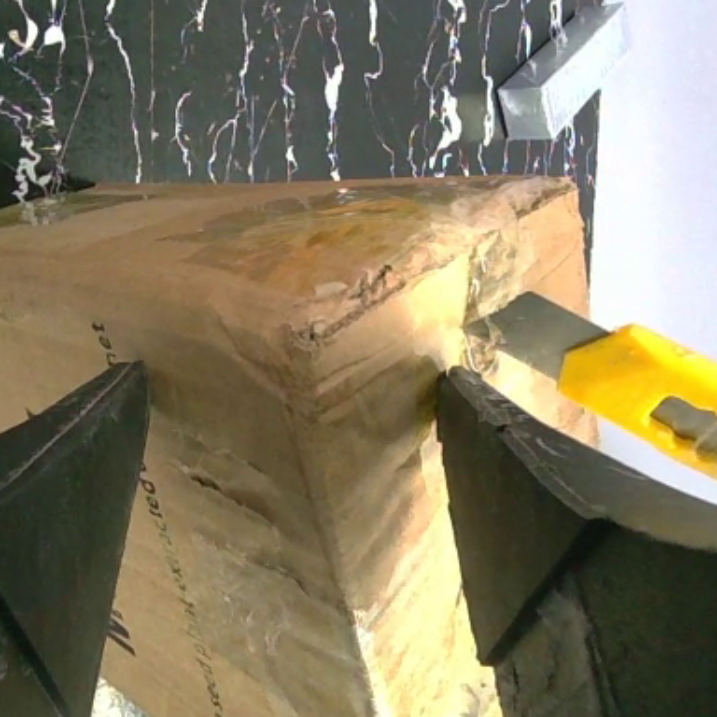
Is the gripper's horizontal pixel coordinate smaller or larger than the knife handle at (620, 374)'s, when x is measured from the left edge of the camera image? Smaller.
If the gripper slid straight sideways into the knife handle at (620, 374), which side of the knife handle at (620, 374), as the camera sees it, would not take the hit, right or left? Right.
